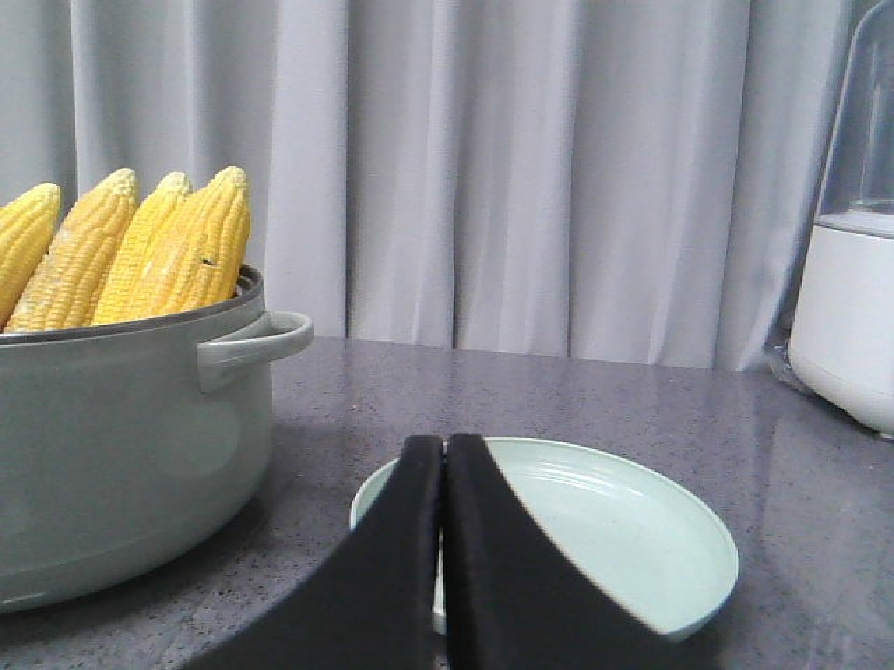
[request] whats the distance to the plate near (634, 531) from the gripper fingers
Report lengths in inches.
[reply] Around 11.8 inches.
[request] Q: lateral offset of the corn near (60, 296) from the end effector's fingertips. Report lengths in inches.
[reply] 8.6 inches to the left.
[request] Still short of the corn near (60, 296) after the jaws advance 20 inches straight ahead?
[reply] No.
